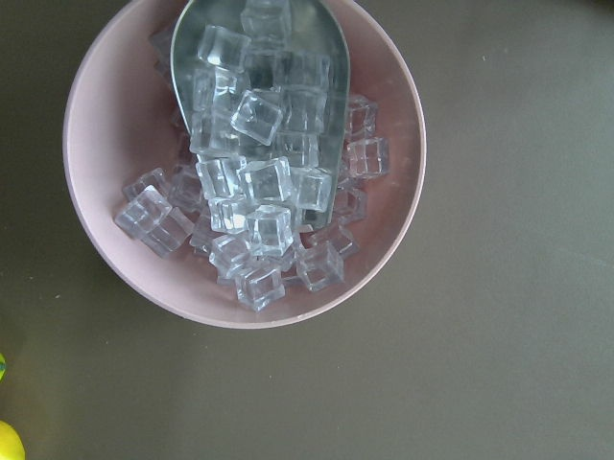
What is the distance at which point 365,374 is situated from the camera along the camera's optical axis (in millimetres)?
363

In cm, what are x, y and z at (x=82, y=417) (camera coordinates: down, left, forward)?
(15.3, 18.2, 35.7)

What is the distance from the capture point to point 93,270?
0.347 m

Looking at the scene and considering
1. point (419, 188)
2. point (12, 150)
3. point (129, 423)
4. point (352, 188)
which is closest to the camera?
point (419, 188)

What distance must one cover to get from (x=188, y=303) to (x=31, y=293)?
167 millimetres

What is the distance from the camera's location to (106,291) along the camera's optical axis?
0.349m

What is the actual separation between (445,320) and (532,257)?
87 millimetres

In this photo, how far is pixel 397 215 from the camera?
0.267 m

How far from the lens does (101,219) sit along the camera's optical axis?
0.260 m

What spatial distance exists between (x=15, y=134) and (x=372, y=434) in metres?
0.368

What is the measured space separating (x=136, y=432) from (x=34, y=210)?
0.640ft

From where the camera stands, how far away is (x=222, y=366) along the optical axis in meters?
0.358

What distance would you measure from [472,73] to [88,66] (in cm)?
26.9

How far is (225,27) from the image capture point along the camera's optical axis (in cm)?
24.9

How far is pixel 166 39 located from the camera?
0.882ft

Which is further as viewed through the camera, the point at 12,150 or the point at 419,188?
the point at 12,150

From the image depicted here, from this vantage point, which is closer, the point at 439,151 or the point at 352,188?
the point at 352,188

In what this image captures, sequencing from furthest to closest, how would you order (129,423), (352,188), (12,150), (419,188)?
(129,423)
(12,150)
(352,188)
(419,188)

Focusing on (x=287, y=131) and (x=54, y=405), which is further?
(x=54, y=405)

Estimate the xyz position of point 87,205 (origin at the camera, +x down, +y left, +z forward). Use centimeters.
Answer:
(-1.3, 12.6, 25.3)

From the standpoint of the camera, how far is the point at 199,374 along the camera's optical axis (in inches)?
14.09

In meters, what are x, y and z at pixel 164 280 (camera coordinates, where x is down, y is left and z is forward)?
(0.032, 0.088, 0.273)

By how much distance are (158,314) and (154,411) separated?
0.080m
